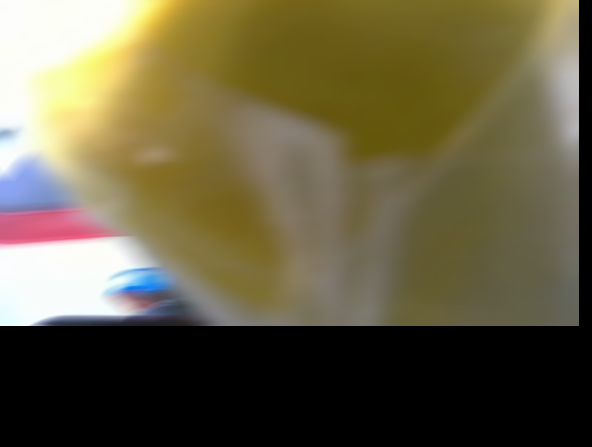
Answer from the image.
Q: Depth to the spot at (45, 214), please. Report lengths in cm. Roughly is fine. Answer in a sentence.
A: I'd estimate 35 cm.
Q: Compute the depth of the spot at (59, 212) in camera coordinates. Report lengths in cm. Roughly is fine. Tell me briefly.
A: 35 cm, roughly.
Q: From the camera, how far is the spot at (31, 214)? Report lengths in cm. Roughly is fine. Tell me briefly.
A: Roughly 36 cm from the viewpoint.
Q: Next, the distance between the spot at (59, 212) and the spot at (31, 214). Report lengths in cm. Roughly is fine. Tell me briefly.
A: Best guess: 4 cm.
